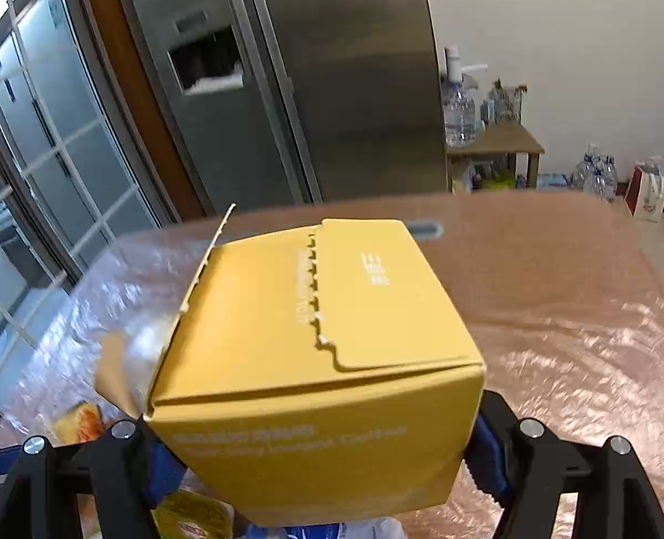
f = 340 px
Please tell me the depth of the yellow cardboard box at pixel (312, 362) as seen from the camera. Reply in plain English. I'd say 7.0 cm.
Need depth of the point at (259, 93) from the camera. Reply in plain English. Looks like 90.9 cm.
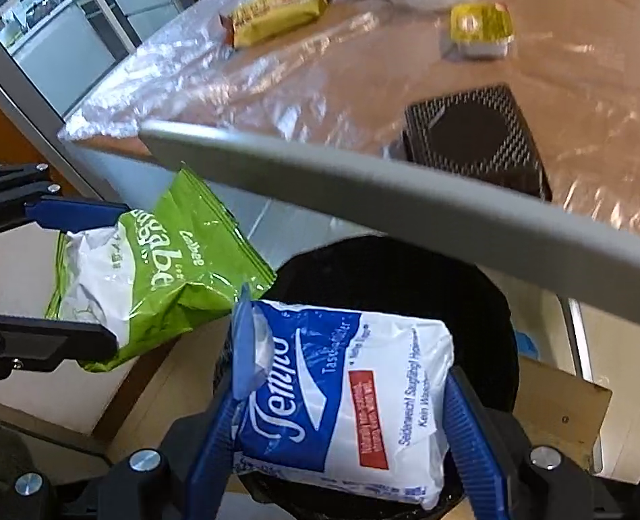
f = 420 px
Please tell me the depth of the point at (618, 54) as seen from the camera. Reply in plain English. I'd say 17.1 cm.
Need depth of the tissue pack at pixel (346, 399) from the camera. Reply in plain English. Looks like 9.8 cm.
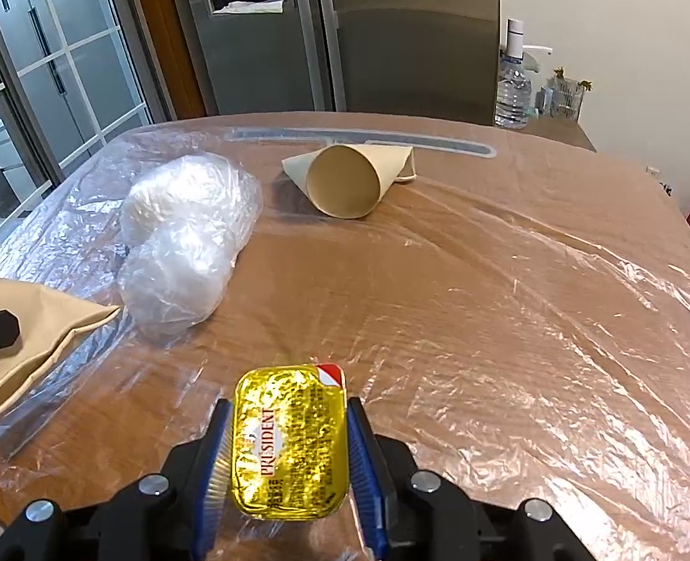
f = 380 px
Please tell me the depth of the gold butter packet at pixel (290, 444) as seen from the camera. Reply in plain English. I'd say 10.4 cm.
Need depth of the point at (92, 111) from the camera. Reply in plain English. Looks like 87.4 cm.
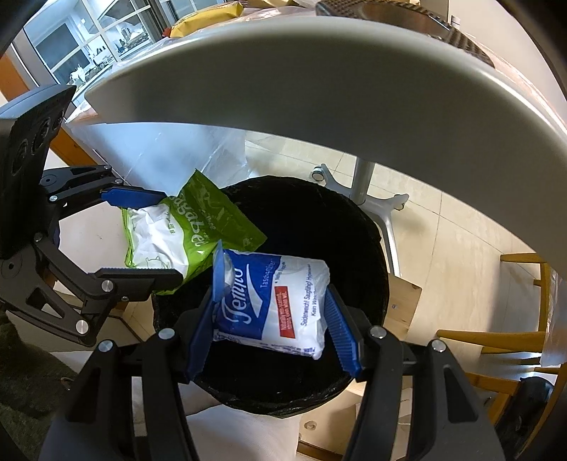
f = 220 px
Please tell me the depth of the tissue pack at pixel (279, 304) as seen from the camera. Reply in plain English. I'd say 9.7 cm.
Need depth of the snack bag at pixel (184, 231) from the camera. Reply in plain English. Looks like 14.9 cm.
